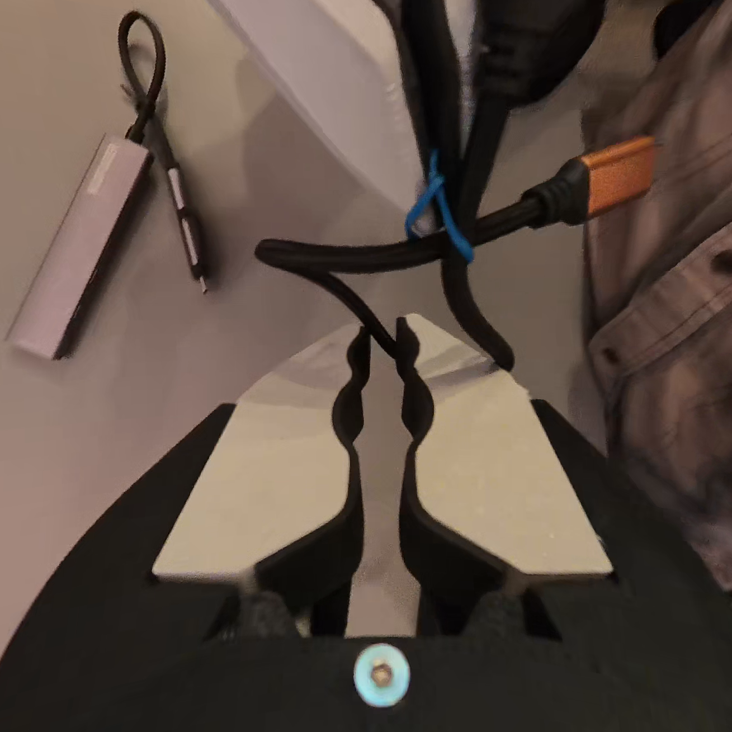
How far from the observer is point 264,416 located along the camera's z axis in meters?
0.091

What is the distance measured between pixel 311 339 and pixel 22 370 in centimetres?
13.1

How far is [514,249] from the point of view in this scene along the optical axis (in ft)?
0.924

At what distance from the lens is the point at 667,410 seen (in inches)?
9.89

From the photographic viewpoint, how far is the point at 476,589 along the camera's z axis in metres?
0.066

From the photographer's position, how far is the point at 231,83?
23.5cm

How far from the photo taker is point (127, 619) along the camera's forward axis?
5.9 cm

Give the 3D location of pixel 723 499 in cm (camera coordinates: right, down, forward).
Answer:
(22.5, 8.3, 27.3)

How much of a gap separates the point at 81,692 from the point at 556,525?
64 mm

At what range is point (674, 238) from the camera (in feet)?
0.771

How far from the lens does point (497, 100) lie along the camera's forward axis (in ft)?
0.194

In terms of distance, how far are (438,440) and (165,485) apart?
48mm

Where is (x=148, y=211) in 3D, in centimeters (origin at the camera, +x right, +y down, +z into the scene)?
(-10.5, -7.7, 22.4)

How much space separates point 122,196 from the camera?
0.210 m

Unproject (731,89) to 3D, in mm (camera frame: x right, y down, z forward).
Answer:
(180, -136, 211)
